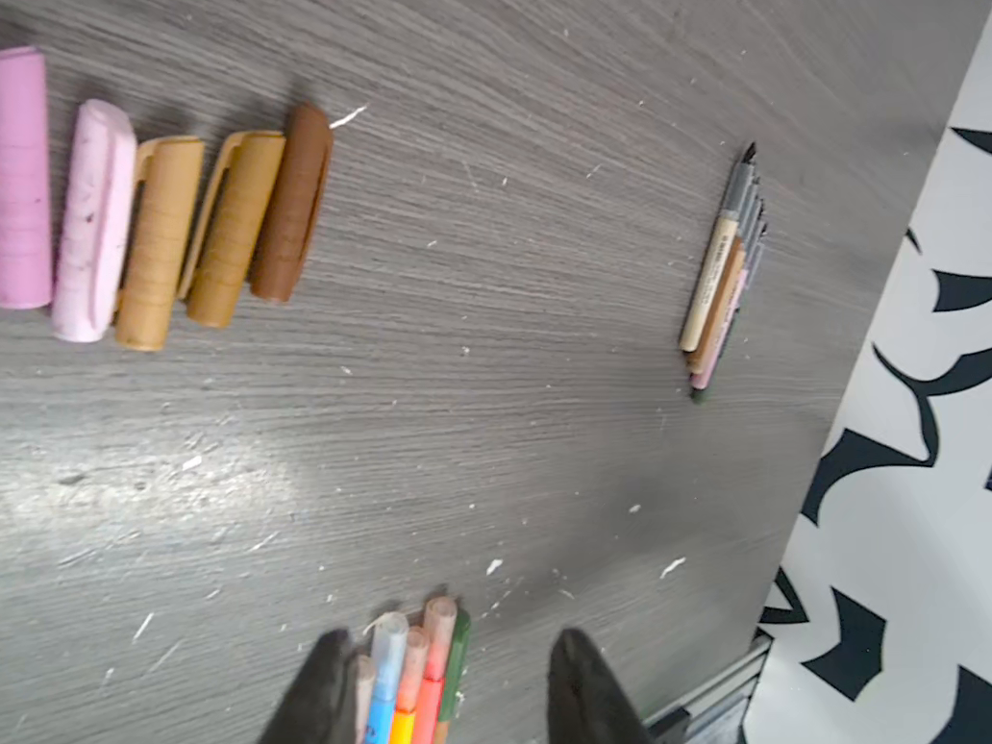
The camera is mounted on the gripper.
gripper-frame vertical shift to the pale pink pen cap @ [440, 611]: down 0.183 meters
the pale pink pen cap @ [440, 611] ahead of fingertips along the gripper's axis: 0.159 meters
